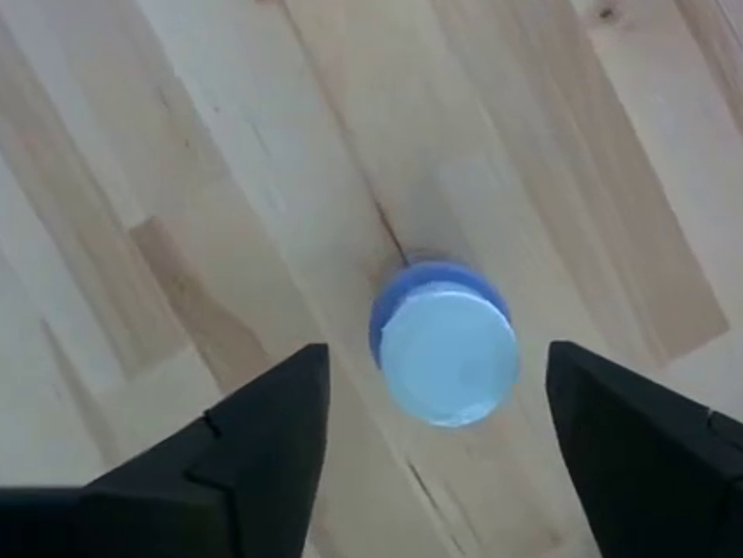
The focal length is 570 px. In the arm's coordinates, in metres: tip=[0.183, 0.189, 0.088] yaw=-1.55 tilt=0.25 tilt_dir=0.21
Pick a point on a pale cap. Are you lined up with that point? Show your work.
Pale cap: pixel (442, 353)
Where the gripper would land: (449, 367)
Error right in the picture ≈ -0.002 m
Error up in the picture ≈ 0.003 m
Picture right, in the arm's axes = (cos(yaw), sin(yaw)) = (cos(-1.55), sin(-1.55)) = (0.021, -1.000)
Picture up, in the arm's axes = (-sin(yaw), cos(yaw)) = (1.000, 0.021)
Move = error right × picture right + error up × picture up = -0.002 × (0.021, -1.000) + 0.003 × (1.000, 0.021) = (0.003, 0.002) m
Goal = tip + move = (0.183, 0.189) + (0.003, 0.002) = (0.186, 0.191) m
Distance to move = √(0.003² + 0.002²) = 0.004 m
Lined up (within 0.02 m)? 0.004 < 0.02, so yes
